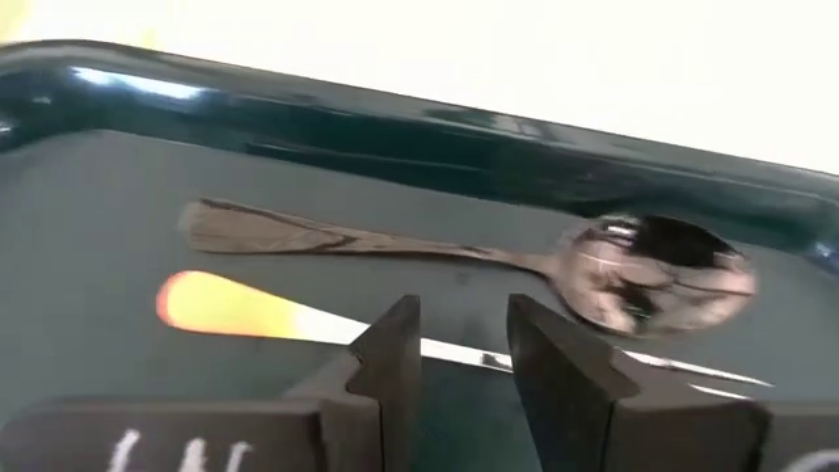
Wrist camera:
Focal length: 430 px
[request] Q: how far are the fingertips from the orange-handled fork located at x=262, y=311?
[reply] 0.061 meters
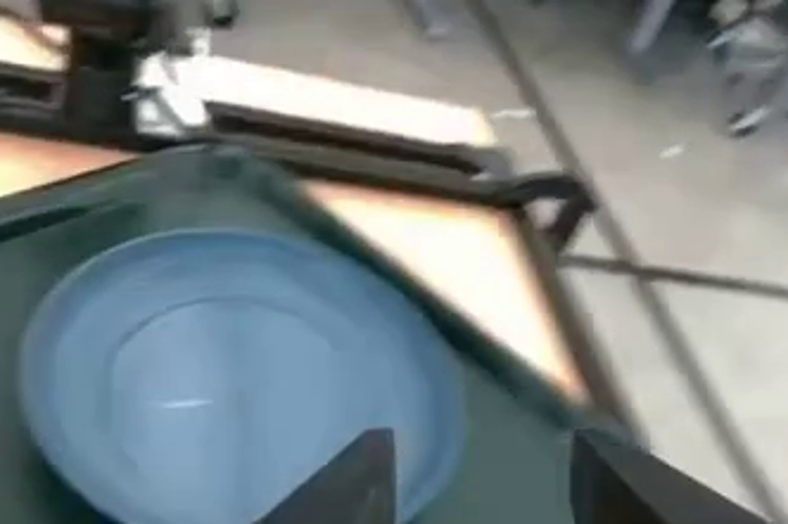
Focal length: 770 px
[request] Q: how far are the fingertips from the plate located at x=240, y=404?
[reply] 0.355 meters
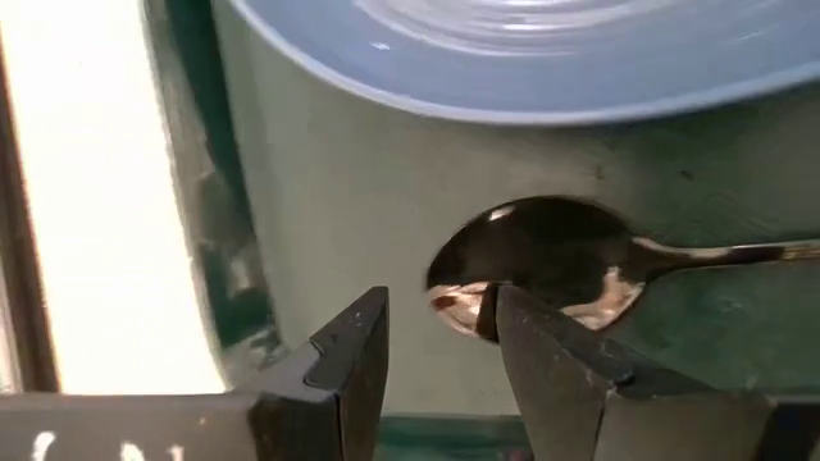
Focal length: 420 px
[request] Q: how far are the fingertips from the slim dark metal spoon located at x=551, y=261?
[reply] 0.032 meters
